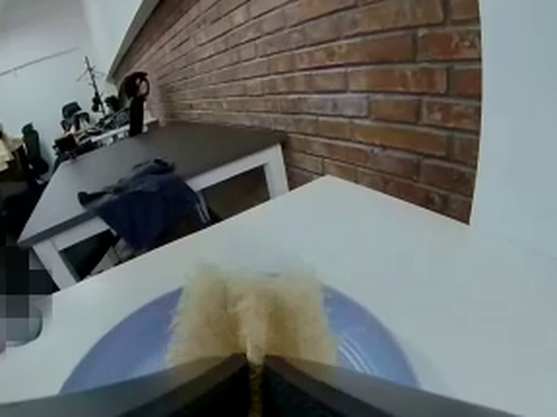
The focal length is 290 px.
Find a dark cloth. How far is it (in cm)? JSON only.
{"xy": [144, 204], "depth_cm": 73.0}
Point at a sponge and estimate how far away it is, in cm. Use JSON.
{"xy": [247, 315], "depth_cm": 11.4}
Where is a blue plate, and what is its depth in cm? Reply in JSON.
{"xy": [131, 348], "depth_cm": 23.2}
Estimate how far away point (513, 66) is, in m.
0.200
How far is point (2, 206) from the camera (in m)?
1.219
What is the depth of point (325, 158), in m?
0.799
